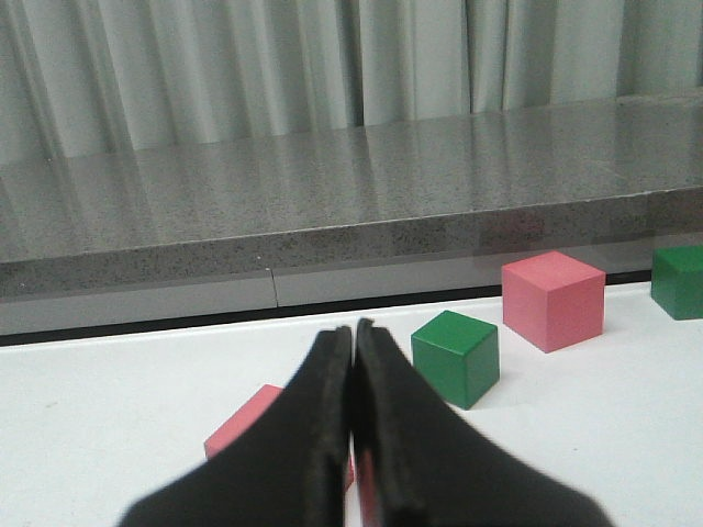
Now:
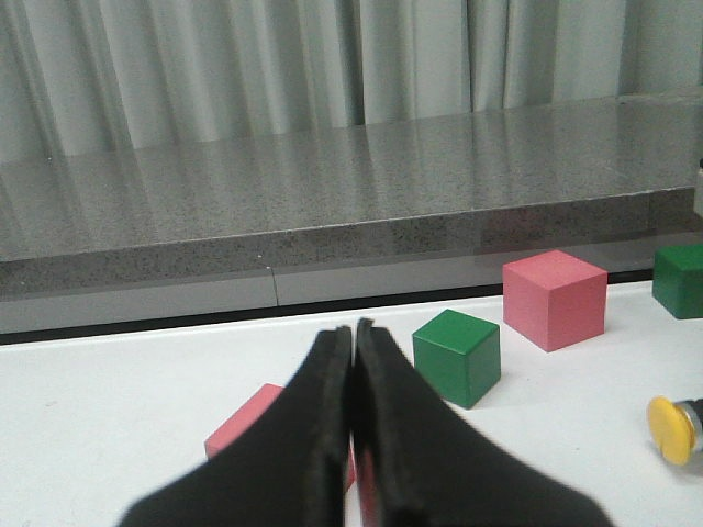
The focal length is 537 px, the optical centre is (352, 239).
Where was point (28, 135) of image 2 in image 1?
[27, 137]
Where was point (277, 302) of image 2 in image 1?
[277, 303]
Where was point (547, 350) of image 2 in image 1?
[546, 351]
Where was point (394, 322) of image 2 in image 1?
[394, 322]
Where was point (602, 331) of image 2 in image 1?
[600, 331]
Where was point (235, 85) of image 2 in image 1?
[235, 86]
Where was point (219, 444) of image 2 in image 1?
[218, 444]
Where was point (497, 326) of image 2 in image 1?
[495, 327]
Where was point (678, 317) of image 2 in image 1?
[676, 318]
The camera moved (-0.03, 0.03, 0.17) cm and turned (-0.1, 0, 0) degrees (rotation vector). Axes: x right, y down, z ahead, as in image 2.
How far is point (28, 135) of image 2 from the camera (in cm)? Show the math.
Match in image 1: (27, 137)
Lens distortion: small
Without the rotation = (27, 137) rotated by (0.1, 0, 0) degrees = (27, 136)
Parallax in x = 27 - 28 = -1 px, too small to triangulate
Depth by eye ≈ 117.4 cm
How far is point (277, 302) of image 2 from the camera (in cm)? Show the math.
Match in image 1: (277, 303)
Lens distortion: small
Without the rotation = (277, 303) rotated by (0.1, 0, 0) degrees = (277, 302)
Parallax in x = 277 - 277 = 0 px, too small to triangulate
Depth by eye ≈ 57.7 cm
